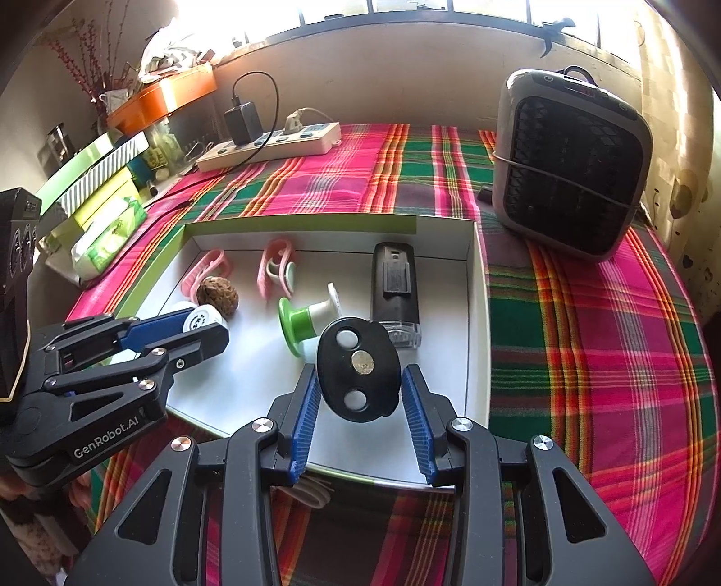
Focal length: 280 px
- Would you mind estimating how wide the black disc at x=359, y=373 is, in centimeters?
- 3.6 centimeters
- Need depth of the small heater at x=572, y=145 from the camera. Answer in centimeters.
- 11.2 centimeters
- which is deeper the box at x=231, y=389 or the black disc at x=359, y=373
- The box
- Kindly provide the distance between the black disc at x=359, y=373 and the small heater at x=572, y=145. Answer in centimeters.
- 18.3 centimeters
